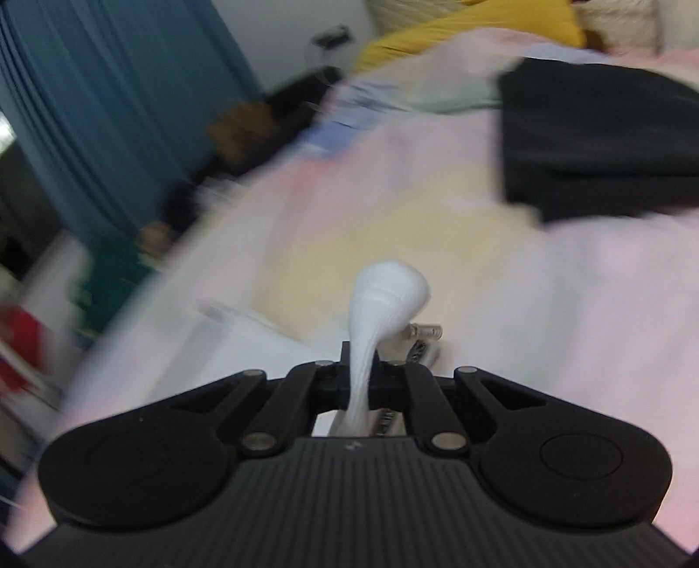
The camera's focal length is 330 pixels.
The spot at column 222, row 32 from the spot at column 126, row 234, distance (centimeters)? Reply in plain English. 139.3 centimeters or so.
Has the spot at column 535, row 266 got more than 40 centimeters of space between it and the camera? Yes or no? no
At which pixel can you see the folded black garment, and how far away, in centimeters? column 599, row 144, 25.6 centimeters
